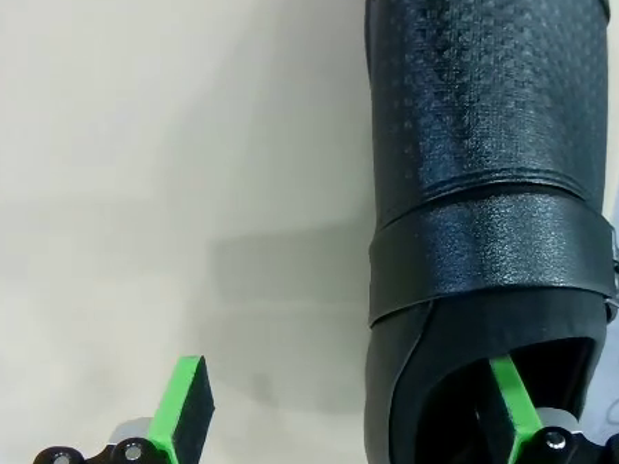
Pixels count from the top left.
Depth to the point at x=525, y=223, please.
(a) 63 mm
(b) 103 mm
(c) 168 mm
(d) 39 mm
(b) 103 mm

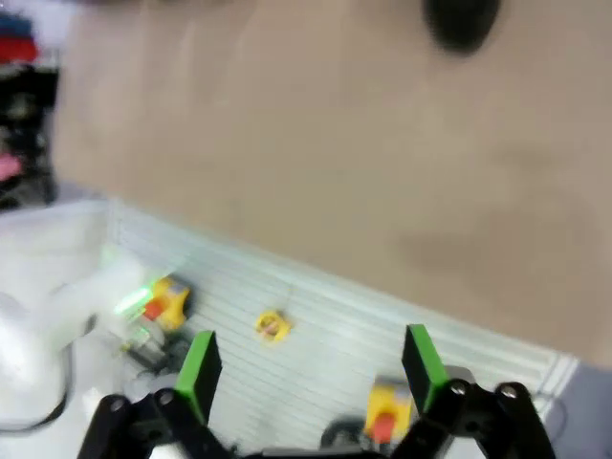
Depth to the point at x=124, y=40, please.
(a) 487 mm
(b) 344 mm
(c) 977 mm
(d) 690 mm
(a) 487 mm

